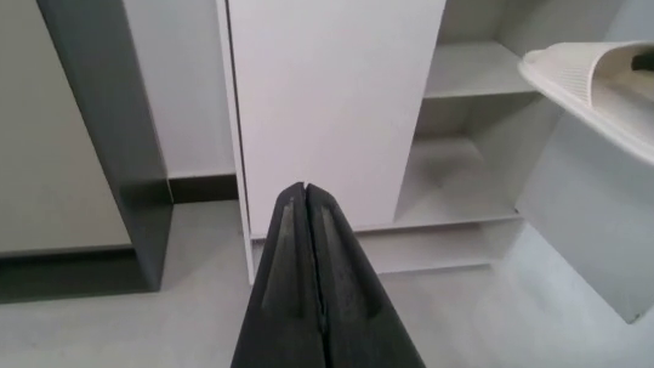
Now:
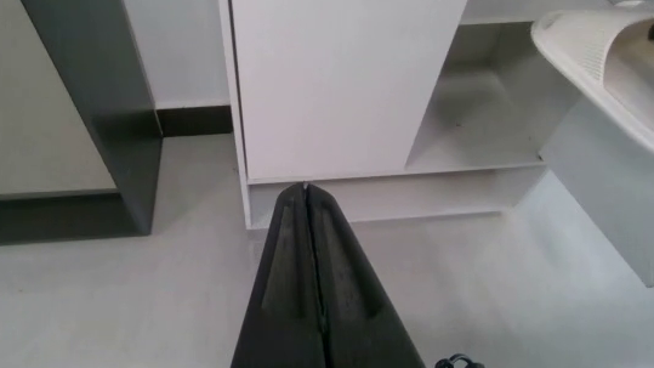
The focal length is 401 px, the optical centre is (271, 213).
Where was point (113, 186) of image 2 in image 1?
[128, 241]
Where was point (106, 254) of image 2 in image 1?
[116, 309]
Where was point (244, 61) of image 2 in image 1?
[246, 128]
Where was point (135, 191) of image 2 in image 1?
[147, 248]
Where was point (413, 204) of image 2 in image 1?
[406, 259]
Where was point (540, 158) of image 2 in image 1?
[517, 211]
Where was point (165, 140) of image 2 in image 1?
[175, 206]
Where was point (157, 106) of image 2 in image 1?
[169, 175]
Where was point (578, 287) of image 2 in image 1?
[571, 334]
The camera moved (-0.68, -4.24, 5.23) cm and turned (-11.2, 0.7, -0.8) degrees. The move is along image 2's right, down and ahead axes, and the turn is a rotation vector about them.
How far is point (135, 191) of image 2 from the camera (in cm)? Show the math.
Same point in image 1: (147, 248)
Lens distortion: small
With the camera's turn undone = (147, 248) rotated by (11.2, -0.7, 0.8) degrees = (141, 168)
Parallax in y = 168 - 191 = -23 px
Pixels from centre = 168 - 213 = -45 px
Depth = (focal length * move down - pixels from centre * move ahead) / parallax = (401 * (-4.24) - (-45) * 5.23) / (-23) = (-1700.24 - (-235.35)) / (-23) = -1464.89 / (-23) = 63.7 cm
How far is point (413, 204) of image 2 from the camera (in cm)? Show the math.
Same point in image 1: (406, 259)
Lens distortion: small
With the camera's turn undone = (406, 259) rotated by (11.2, -0.7, 0.8) degrees = (400, 182)
Parallax in y = 182 - 204 = -22 px
Pixels from centre = 182 - 213 = -31 px
Depth = (focal length * move down - pixels from centre * move ahead) / parallax = (401 * (-4.24) - (-31) * 5.23) / (-22) = (-1700.24 - (-162.13)) / (-22) = -1538.11 / (-22) = 69.9 cm
